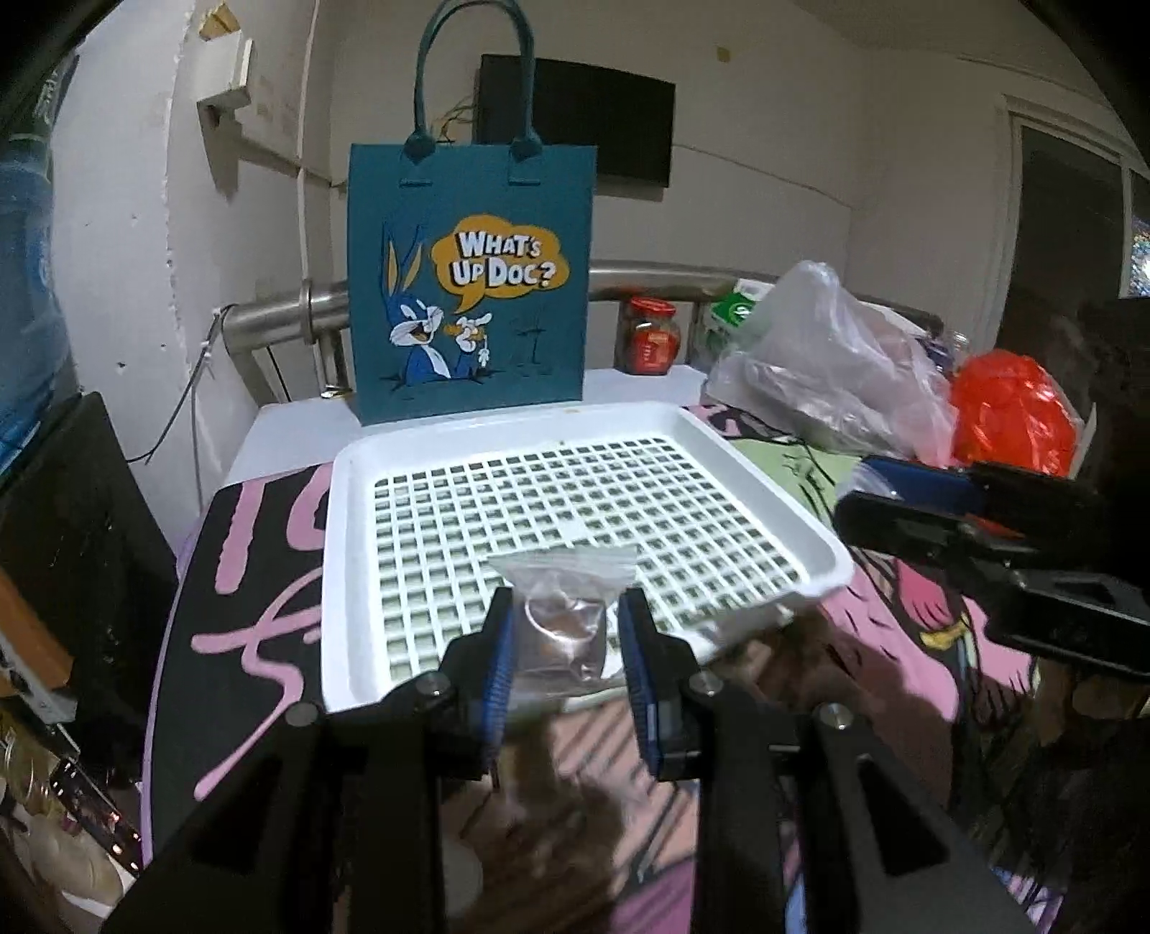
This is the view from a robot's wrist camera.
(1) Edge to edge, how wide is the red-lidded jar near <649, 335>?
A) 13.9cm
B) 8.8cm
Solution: B
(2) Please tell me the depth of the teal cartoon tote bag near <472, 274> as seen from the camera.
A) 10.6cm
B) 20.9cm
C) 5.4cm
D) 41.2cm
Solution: D
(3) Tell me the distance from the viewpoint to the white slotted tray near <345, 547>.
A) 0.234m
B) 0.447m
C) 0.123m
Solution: A
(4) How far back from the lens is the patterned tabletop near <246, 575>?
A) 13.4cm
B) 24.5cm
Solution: B
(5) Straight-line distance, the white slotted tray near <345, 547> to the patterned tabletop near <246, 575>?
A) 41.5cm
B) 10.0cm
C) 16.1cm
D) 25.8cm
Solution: B
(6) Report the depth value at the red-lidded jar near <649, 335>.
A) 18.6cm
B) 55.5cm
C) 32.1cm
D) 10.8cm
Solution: B
